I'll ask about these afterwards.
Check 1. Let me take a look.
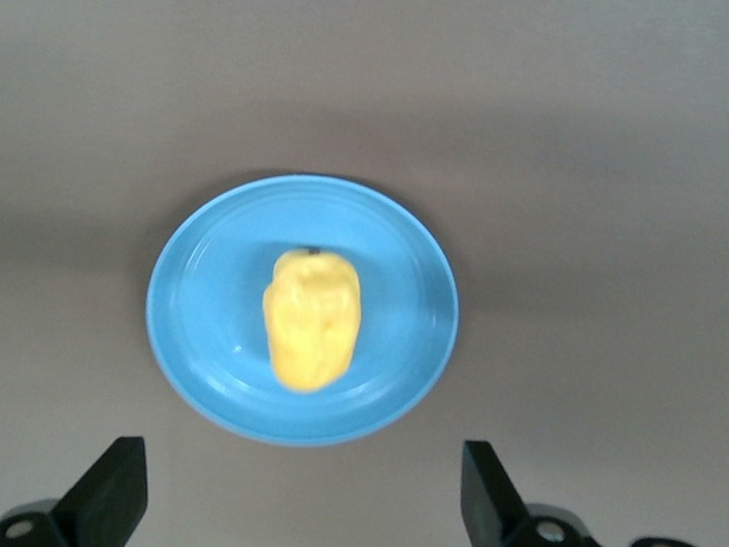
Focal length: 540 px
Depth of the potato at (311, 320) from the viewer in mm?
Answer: About 306 millimeters.
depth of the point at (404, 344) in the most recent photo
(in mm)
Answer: About 368 millimeters.
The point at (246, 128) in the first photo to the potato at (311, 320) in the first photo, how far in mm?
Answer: About 118 millimeters.
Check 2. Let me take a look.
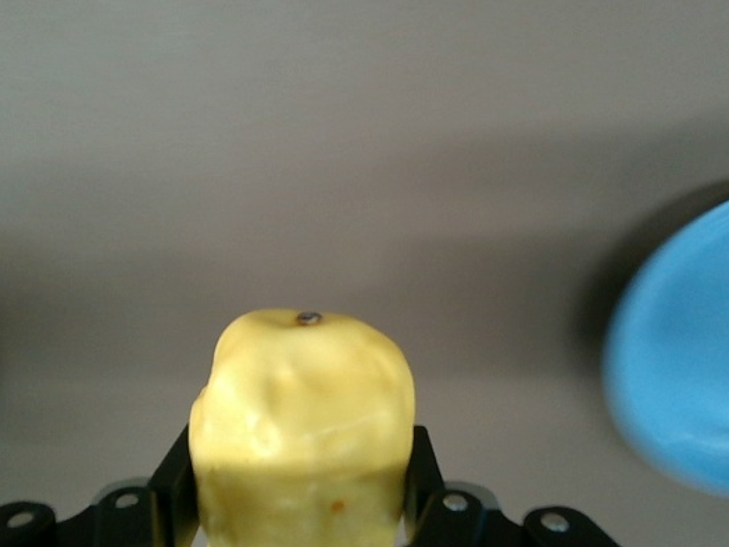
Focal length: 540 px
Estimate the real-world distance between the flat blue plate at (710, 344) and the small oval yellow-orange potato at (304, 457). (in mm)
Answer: About 295 millimeters.
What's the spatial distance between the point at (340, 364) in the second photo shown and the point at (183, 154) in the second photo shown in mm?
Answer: About 239 millimeters.
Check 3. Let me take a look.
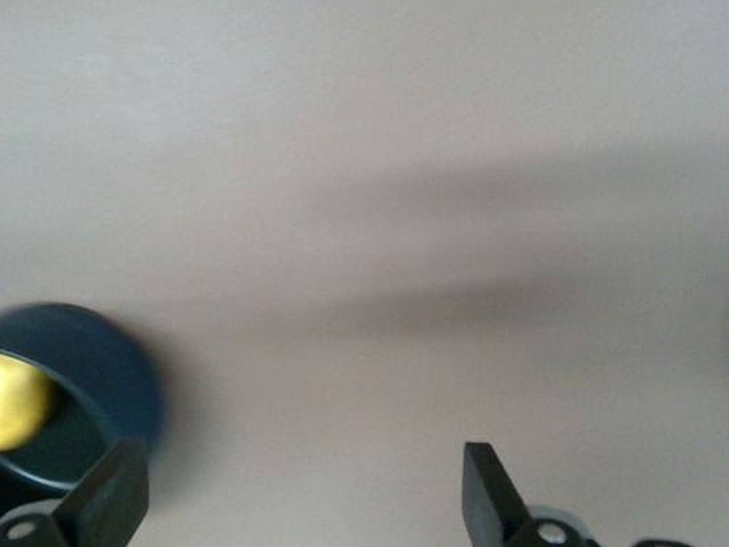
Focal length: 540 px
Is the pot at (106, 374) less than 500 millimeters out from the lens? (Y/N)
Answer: Y.
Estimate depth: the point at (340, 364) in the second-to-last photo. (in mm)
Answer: About 125 millimeters.
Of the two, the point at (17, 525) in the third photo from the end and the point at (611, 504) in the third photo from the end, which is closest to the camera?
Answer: The point at (17, 525) in the third photo from the end.
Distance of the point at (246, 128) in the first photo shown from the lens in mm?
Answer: About 309 millimeters.
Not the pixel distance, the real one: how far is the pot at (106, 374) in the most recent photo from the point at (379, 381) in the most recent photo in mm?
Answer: About 181 millimeters.
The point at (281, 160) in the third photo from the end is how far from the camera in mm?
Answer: About 318 millimeters.
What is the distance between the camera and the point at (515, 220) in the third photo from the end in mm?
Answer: About 347 millimeters.
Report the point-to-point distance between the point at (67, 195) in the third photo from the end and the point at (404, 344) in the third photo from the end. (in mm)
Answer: About 234 millimeters.
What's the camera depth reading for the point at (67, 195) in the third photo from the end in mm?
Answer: About 317 millimeters.
